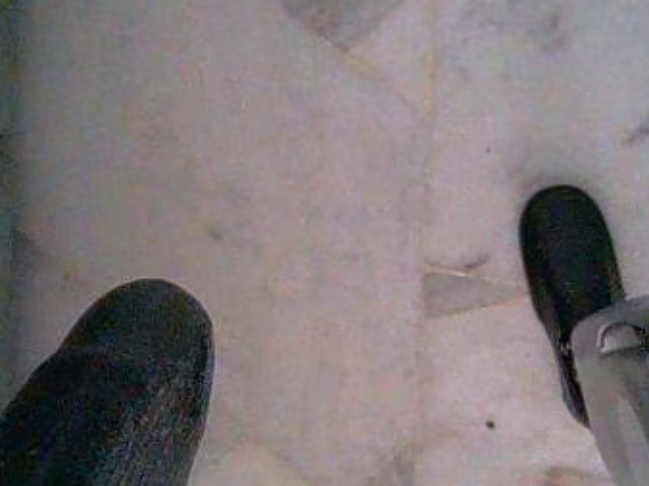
Checking: how far is pixel (329, 58) from my camera right now in metres? Answer: ~0.642 meters.
What's the camera's distance to pixel (648, 327) in metres? Answer: ~0.349 meters.
So how far away from us is pixel (590, 208) in this picture in metres? Answer: ~0.604 meters.
